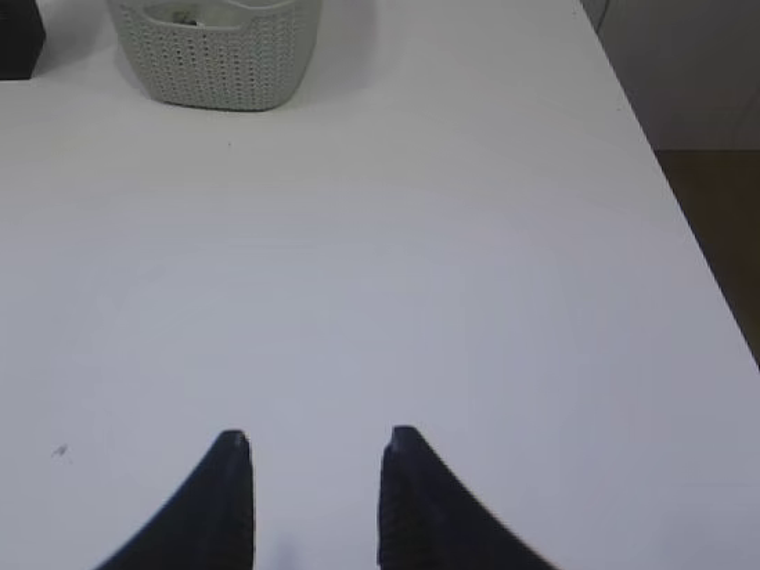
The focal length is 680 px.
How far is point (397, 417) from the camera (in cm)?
37.0
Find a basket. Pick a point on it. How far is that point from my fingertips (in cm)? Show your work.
Where the fingertips would meet: pixel (312, 447), depth: about 12.1 cm
Basket: pixel (208, 54), depth: about 48.7 cm
Ahead = object depth - fingertip depth = 48.7 - 12.1 = 36.6 cm
Right of the fingertips: about -7.8 cm
Down from the fingertips: about -20.4 cm
Distance = sqrt(ahead^2 + right^2 + down^2) = sqrt(36.6^2 + (-7.8)^2 + (-20.4)^2) = 42.6 cm
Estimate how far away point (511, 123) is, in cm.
53.1
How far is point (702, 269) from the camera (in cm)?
43.8
